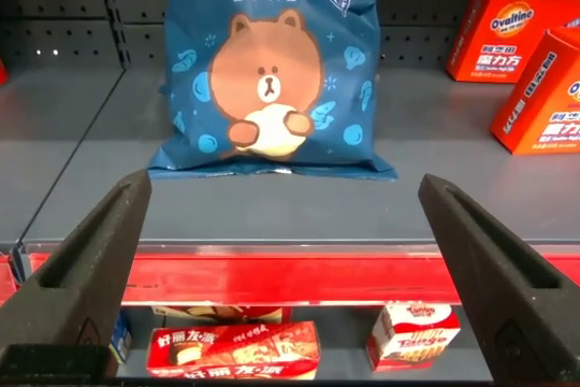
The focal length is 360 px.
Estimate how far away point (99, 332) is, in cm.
8.4
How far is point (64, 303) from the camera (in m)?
0.073
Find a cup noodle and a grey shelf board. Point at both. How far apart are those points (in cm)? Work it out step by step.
Cup noodle: at (416, 329), depth ≈ 51.2 cm
Grey shelf board: at (541, 191), depth ≈ 29.9 cm
Gap across the image ≈ 20.0 cm
Depth gap = 51.2 - 29.9 = 21.3 cm
Total distance = √(gap across the image² + depth gap²) = √(20.0² + 21.3²) = 29.2 cm
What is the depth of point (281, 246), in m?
0.250
